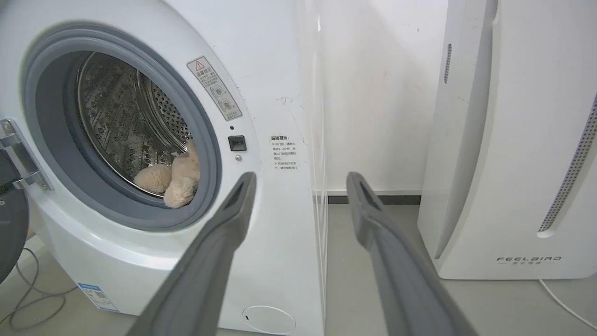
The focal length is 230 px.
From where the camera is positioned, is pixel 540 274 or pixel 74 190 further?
pixel 540 274

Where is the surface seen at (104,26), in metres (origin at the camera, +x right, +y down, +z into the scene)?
(-0.237, -0.172, 0.269)

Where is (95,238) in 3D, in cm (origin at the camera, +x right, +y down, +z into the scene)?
(-41.5, 14.7, 45.6)

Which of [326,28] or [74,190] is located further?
[326,28]

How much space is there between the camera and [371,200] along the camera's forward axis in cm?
9.6

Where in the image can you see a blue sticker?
(95,296)

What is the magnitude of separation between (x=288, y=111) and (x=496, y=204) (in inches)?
18.69

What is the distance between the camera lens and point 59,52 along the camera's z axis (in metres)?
0.289

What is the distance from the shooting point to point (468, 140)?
0.447m

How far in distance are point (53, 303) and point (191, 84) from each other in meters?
0.881

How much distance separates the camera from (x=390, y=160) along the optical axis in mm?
822

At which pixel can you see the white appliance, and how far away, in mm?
(513, 140), 393 mm

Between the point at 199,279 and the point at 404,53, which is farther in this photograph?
the point at 404,53

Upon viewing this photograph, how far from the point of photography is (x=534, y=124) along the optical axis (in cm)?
37.6

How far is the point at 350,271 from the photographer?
0.666 m

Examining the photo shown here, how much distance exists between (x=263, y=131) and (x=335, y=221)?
26.02 inches

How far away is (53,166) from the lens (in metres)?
0.390

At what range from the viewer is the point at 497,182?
43.0cm

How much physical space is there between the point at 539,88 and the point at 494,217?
262 millimetres
